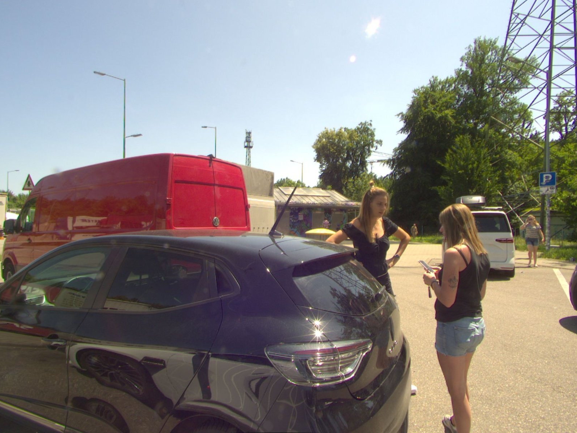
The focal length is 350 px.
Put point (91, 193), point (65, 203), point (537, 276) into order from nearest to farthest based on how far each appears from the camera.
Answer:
point (91, 193)
point (65, 203)
point (537, 276)

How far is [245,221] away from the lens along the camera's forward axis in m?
6.12

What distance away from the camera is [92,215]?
19.1ft

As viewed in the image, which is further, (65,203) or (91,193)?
(65,203)

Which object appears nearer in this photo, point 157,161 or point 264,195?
point 157,161

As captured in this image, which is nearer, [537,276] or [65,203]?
[65,203]

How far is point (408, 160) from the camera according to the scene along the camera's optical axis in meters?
49.3

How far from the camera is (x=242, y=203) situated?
609 cm

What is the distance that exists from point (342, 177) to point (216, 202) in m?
61.2

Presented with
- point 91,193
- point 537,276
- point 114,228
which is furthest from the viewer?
point 537,276

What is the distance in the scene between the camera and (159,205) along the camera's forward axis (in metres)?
4.88

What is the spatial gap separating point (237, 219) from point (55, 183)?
155 inches

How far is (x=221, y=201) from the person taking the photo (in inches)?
222

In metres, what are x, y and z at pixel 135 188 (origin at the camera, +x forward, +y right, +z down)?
(5.24, -2.30, -0.40)

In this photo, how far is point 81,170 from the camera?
6316mm

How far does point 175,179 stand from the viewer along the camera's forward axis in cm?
497

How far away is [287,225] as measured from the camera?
29.4 metres

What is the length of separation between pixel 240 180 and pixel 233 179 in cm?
20

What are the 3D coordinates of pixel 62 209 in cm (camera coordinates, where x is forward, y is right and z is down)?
(649, -424, -13)

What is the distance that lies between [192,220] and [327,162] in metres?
59.7

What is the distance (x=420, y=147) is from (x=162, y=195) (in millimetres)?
51788

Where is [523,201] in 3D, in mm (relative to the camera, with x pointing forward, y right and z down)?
(43083, 27759, -1650)

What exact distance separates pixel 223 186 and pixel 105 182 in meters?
1.98
